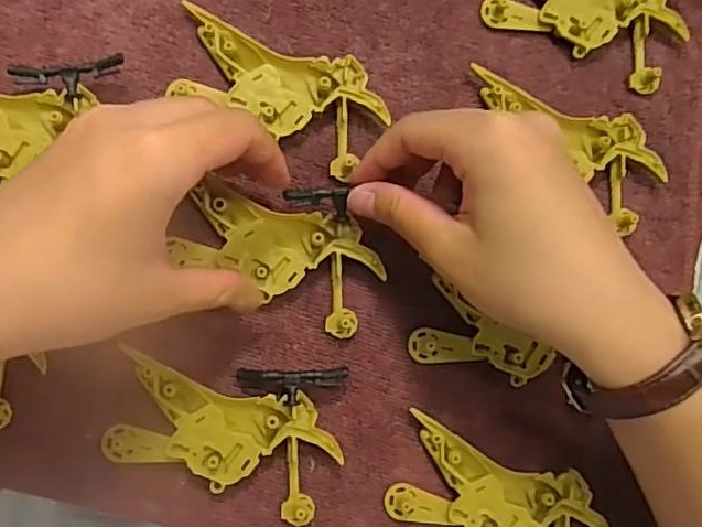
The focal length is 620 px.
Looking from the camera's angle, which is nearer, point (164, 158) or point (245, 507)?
point (164, 158)

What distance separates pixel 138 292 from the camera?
0.669 ft

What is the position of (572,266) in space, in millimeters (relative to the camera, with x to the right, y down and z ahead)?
(73, 1, 211)

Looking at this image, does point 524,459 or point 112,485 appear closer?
point 112,485

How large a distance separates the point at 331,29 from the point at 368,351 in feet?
0.516

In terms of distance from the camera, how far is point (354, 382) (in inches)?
11.29

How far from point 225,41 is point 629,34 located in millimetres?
204

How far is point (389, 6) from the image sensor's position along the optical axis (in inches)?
12.31

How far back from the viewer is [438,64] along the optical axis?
0.313 meters

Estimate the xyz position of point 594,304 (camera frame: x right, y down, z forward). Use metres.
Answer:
(0.081, 0.014, 0.211)

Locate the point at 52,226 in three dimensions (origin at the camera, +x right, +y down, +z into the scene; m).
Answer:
(-0.089, -0.011, 0.180)

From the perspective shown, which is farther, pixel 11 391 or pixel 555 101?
pixel 555 101

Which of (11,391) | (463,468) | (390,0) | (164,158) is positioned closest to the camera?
(164,158)

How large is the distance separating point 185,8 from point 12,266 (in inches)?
6.55

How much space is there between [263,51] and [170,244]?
100 mm

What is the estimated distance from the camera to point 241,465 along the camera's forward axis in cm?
26.4

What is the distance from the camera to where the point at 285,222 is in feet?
0.927

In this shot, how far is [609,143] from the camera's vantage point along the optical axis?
0.315 metres

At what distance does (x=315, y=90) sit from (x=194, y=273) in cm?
11.6

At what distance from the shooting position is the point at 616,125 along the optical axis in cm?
31.5

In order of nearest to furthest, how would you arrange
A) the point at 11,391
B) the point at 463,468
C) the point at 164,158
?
the point at 164,158, the point at 11,391, the point at 463,468

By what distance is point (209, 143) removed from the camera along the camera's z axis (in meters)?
0.204

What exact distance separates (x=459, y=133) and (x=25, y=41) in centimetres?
20.5
